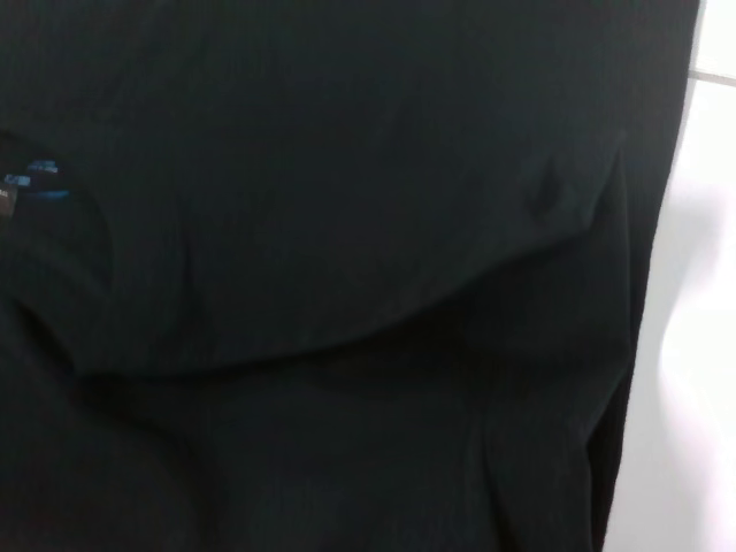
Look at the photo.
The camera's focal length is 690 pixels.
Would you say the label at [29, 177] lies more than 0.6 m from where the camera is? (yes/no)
no
